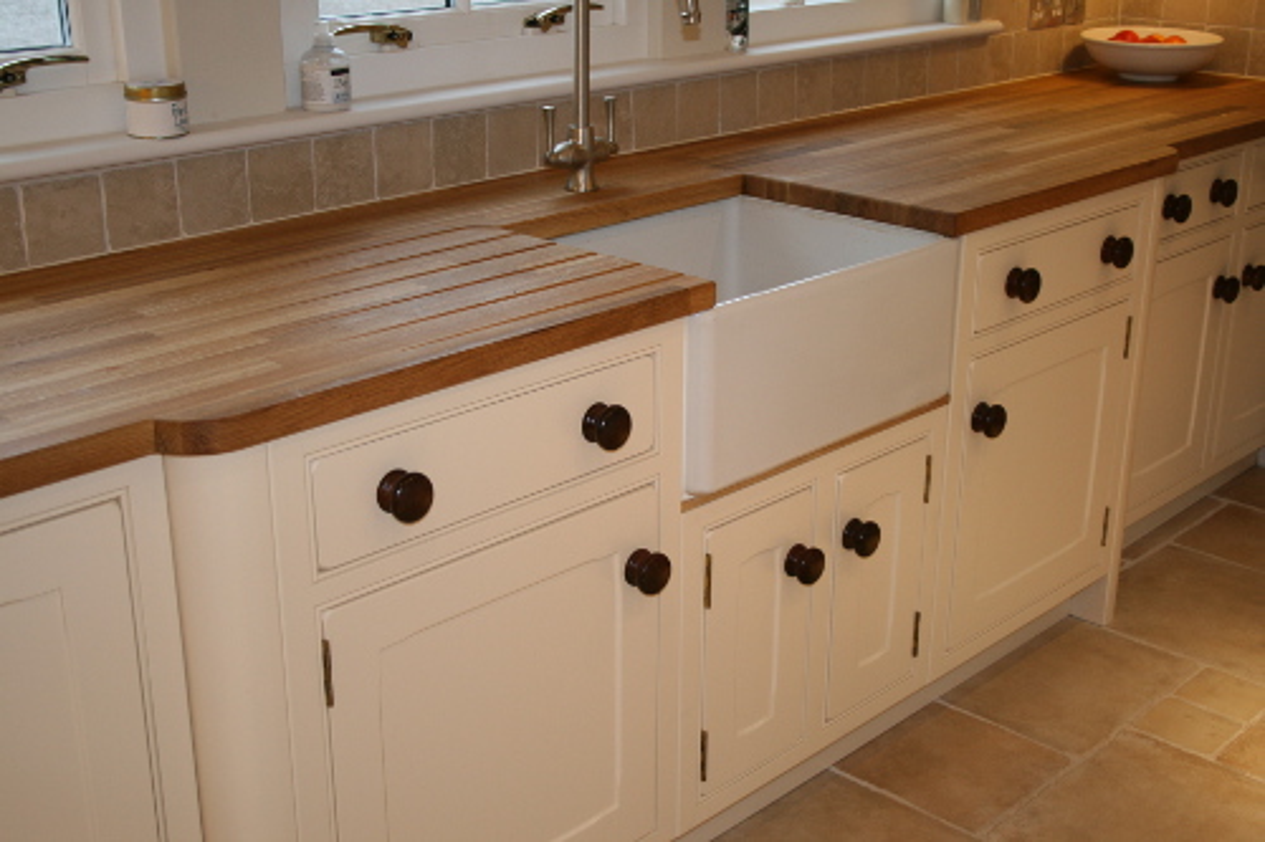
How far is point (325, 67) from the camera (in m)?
2.346
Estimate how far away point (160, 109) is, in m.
2.139
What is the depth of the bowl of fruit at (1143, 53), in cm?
358.6
